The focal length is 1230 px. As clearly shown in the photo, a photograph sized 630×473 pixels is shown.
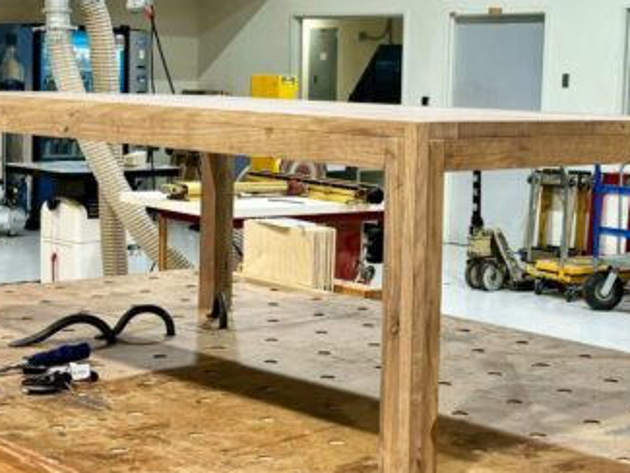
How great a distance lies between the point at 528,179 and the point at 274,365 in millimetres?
7758

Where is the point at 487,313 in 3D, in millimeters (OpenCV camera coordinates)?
(1042, 463, 7371)

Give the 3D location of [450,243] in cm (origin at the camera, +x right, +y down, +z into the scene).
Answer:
(115, 6, 1041)

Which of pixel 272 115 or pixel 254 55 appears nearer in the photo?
pixel 272 115

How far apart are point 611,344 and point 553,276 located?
1.60m

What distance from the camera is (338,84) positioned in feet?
39.4

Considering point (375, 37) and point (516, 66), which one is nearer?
point (516, 66)

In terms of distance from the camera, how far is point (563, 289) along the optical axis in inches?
319

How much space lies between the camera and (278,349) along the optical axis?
2.02 metres

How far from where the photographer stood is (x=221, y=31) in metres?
12.7

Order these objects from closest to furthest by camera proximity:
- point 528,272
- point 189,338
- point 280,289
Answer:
point 189,338 < point 280,289 < point 528,272

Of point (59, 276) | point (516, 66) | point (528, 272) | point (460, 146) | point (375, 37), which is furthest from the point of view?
point (375, 37)

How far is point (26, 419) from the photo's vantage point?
5.14 ft

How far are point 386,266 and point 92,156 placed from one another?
8.54 ft

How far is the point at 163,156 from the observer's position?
10268 mm

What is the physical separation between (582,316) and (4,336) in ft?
18.6

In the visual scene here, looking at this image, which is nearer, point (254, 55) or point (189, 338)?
point (189, 338)

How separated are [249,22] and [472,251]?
190 inches

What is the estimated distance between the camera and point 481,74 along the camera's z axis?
1023cm

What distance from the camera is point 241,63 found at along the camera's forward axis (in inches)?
491

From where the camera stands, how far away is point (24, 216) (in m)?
10.5

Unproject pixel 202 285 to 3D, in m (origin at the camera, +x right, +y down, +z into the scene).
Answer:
(-0.21, 0.09, 2.33)

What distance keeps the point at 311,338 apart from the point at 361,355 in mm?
167
